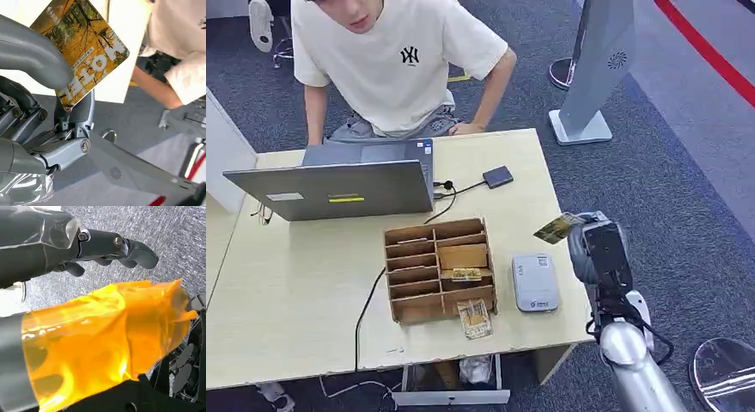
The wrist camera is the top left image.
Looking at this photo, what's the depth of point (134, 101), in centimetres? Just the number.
249

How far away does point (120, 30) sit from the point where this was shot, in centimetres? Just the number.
50

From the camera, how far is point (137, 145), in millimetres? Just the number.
3100

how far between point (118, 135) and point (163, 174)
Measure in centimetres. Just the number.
111

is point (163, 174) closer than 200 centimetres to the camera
Yes

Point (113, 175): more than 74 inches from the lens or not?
No

